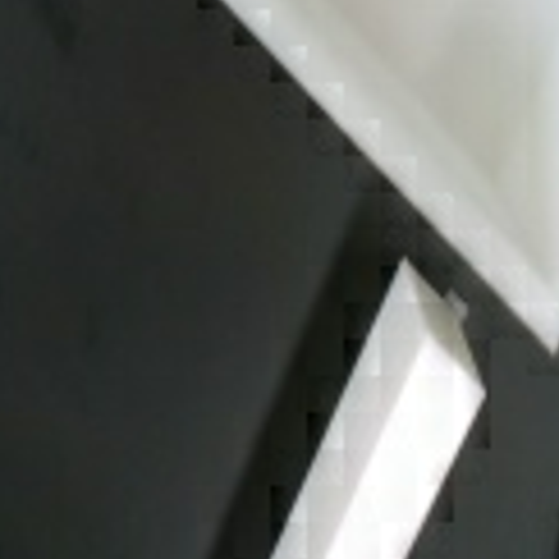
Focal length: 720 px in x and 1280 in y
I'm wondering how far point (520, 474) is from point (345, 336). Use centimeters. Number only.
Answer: 6.8
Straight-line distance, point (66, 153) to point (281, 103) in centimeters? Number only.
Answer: 6.9
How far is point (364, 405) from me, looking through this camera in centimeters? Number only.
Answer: 23.6
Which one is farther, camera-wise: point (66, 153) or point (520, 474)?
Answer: point (520, 474)
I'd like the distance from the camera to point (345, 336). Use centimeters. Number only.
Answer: 24.7
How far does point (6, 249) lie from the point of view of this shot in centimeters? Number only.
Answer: 23.1
